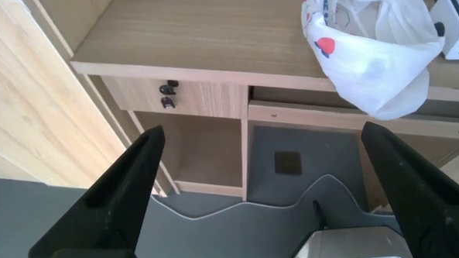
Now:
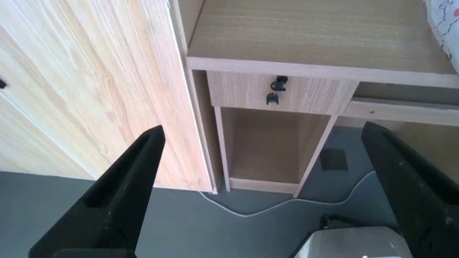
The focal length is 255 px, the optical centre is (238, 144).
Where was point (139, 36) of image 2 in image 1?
[16, 41]
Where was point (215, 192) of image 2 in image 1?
[164, 195]
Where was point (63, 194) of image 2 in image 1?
[14, 196]
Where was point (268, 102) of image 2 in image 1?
[165, 106]
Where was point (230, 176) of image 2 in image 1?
[175, 179]
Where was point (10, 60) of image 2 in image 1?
out of view
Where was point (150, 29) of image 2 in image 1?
[23, 34]
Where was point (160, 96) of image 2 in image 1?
[64, 100]
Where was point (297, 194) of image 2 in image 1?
[245, 197]
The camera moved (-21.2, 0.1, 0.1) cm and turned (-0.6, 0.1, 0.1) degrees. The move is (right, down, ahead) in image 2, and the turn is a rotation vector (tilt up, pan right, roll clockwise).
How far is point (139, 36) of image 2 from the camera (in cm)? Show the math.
Match in image 1: (16, 41)
Lens distortion: small
Without the rotation = (16, 41) rotated by (0.6, -0.1, -0.1) degrees = (14, 38)
Parallax in x = 14 - 139 = -125 px
Pixels from centre = 14 - 238 = -224 px
Depth = (focal length * move right - pixels from centre * move ahead) / parallax = (255 * (-21.2) - (-224) * 0.1) / (-125) = (-5406 - (-22.4)) / (-125) = -5383.6 / (-125) = 43.1 cm
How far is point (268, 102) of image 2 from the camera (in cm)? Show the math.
Match in image 1: (165, 106)
Lens distortion: small
Without the rotation = (165, 106) rotated by (0.6, -0.1, -0.1) degrees = (164, 103)
Parallax in x = 164 - 268 = -104 px
Pixels from centre = 164 - 238 = -74 px
Depth = (focal length * move right - pixels from centre * move ahead) / parallax = (255 * (-21.2) - (-74) * 0.1) / (-104) = (-5406 - (-7.4)) / (-104) = -5398.6 / (-104) = 51.9 cm
